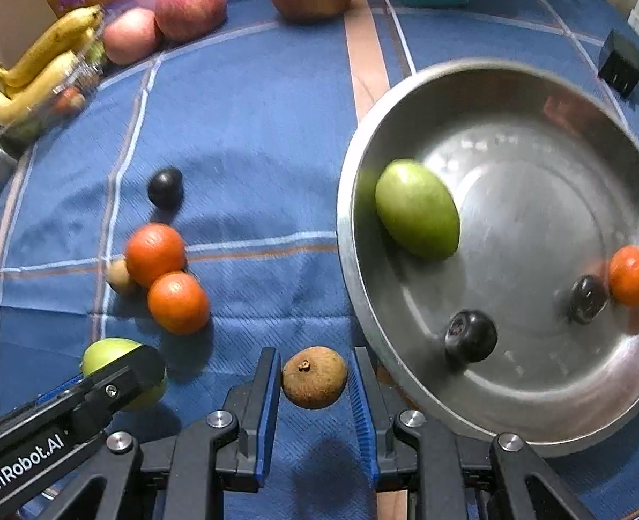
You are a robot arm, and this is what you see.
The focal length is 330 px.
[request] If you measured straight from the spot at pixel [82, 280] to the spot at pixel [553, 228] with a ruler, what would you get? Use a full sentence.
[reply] The 3D distance between the spot at pixel [82, 280] and the spot at pixel [553, 228] comes to 13.0 inches.
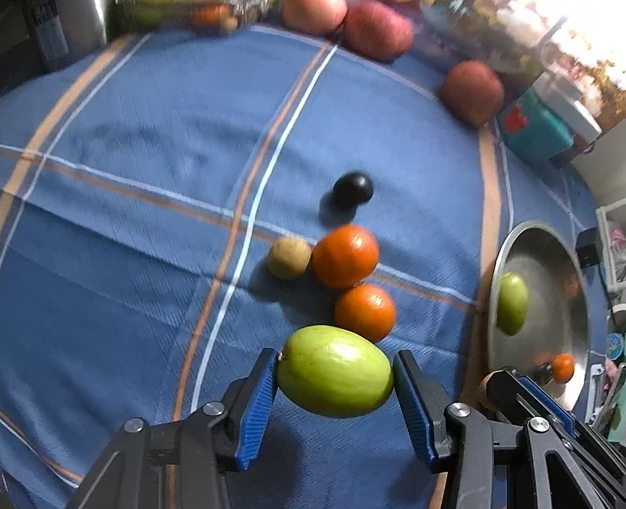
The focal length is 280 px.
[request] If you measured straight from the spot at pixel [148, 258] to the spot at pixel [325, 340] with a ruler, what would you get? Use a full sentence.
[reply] The 3D distance between the spot at pixel [148, 258] and the spot at pixel [325, 340] comes to 4.7 inches.
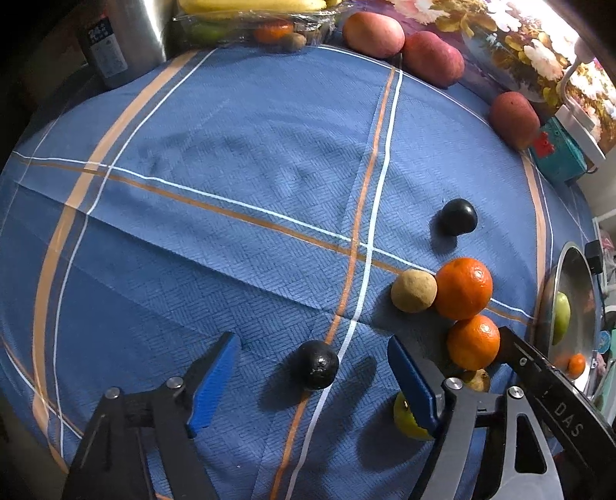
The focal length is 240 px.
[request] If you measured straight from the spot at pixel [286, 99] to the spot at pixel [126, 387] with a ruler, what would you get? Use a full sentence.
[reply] The 3D distance between the spot at pixel [286, 99] and the spot at pixel [126, 387] comes to 9.0 inches.
